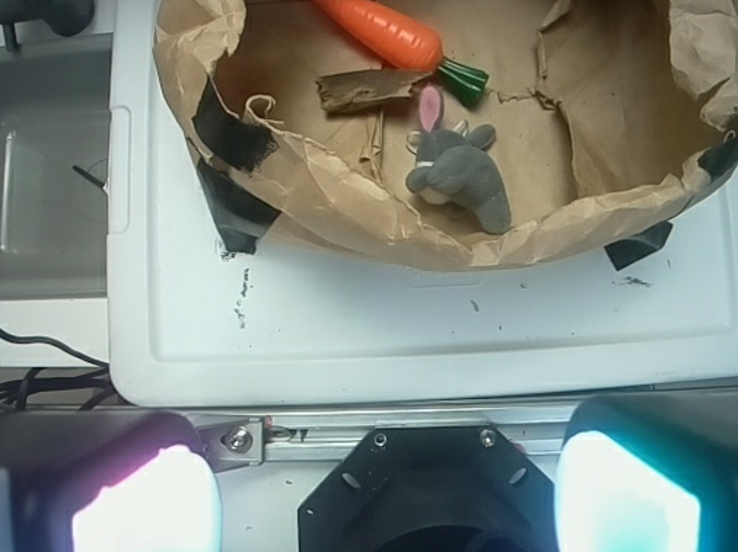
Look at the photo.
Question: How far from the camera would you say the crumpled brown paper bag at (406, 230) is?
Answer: 0.16 metres.

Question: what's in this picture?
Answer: a toy carrot and a small gray stuffed animal sit inside a crumpled brown paper container on a white plastic surface.

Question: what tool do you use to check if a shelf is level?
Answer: a spirit level

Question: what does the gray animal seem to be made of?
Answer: soft plush fabric

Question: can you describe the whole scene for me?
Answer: a brown paper container, held down with black tape, sits on a white plastic surface with a plush toy and a plastic-looking carrot inside. a metal rail and a black mount run along the bottom, with two brightly lit gripper parts in the corners. there's a gray bin and some black cables off to the left.

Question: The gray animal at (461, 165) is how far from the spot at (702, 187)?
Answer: 0.11 metres.

